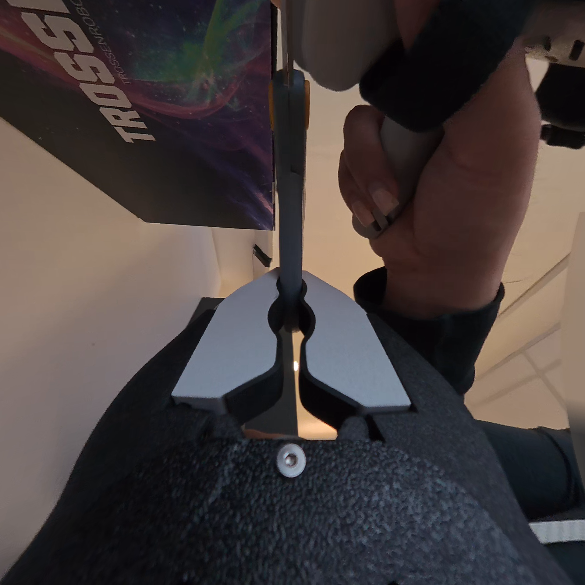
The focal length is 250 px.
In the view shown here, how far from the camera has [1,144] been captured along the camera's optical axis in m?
0.193

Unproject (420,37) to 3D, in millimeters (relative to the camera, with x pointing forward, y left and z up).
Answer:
(66, -34, 68)

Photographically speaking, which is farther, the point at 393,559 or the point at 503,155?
the point at 503,155

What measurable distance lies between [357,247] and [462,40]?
0.847 meters

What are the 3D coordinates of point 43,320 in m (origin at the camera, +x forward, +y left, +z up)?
(0.232, 0.236, -0.026)

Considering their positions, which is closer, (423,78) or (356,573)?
(356,573)

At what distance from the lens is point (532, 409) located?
4.678 ft

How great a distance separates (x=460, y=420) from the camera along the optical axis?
2.39 inches

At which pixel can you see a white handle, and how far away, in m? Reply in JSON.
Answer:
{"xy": [395, 152], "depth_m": 0.119}

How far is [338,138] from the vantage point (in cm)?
63.5

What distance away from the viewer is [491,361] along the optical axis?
1588mm

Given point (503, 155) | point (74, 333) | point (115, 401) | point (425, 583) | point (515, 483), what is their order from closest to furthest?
point (425, 583) → point (115, 401) → point (503, 155) → point (74, 333) → point (515, 483)

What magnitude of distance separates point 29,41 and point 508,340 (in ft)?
6.324

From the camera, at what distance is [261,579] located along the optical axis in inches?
1.42

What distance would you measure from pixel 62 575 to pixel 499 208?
0.532 feet

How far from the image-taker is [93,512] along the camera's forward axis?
0.042 meters

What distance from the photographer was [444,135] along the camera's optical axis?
0.103 m

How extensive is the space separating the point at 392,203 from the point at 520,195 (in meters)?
0.050

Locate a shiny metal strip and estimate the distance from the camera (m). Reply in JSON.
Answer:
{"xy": [285, 408], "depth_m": 0.444}
